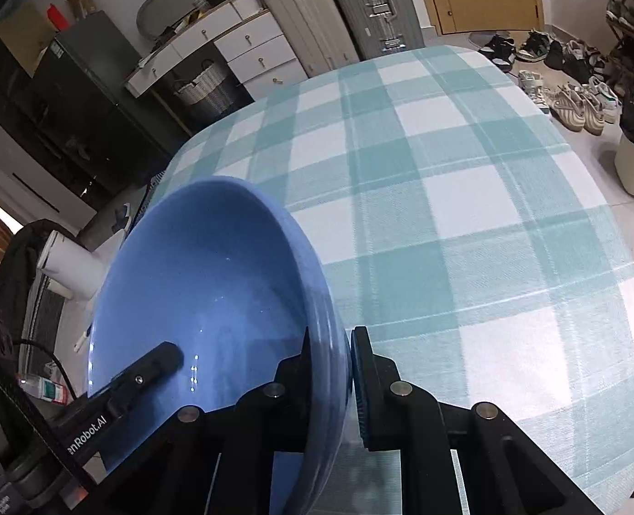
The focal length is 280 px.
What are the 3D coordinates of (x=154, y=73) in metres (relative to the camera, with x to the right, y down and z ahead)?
(-0.970, -1.083, 1.174)

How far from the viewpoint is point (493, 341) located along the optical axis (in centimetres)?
16.2

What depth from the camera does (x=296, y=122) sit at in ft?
1.343

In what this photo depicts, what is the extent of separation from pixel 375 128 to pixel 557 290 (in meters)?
0.276

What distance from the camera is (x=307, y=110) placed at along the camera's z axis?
41.6 cm

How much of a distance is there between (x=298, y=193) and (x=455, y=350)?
234mm

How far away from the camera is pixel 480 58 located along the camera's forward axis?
326mm

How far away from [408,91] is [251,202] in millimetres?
347

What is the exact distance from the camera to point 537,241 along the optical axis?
178 millimetres

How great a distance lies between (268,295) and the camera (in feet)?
0.554

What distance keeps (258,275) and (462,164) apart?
223mm

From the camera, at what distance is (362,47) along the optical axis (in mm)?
1141

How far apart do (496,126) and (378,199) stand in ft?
0.570

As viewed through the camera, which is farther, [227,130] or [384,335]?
[227,130]

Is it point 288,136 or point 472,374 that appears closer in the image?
point 472,374

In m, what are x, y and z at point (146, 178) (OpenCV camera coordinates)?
(-1.370, -0.641, 1.892)

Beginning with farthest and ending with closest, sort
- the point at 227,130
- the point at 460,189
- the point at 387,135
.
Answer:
the point at 227,130 > the point at 387,135 > the point at 460,189

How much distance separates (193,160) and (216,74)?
1.262 m

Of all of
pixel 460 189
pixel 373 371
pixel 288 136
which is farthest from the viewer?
pixel 288 136

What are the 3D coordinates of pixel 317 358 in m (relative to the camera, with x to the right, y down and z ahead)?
(0.000, 0.029, 0.078)

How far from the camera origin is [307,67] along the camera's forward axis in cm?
126.9

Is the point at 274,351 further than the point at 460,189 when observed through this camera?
No

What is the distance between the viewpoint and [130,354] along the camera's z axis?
0.150 m
